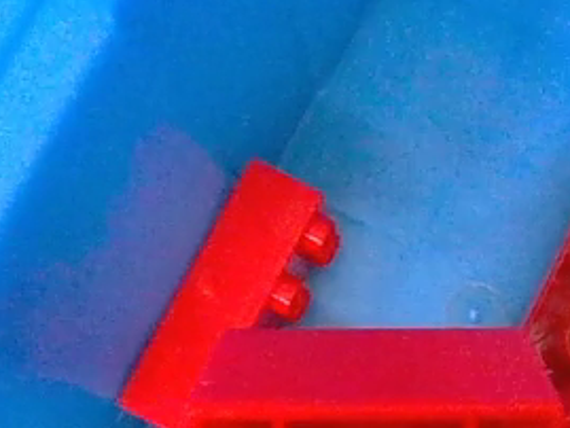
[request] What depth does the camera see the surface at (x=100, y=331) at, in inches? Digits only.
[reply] 6.3
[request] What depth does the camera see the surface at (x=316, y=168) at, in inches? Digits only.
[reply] 8.8
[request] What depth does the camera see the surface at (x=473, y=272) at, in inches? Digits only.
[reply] 8.3
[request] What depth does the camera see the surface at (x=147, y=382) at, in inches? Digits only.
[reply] 7.2
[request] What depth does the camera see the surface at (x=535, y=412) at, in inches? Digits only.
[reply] 2.3
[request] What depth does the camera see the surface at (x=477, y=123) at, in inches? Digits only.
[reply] 8.7
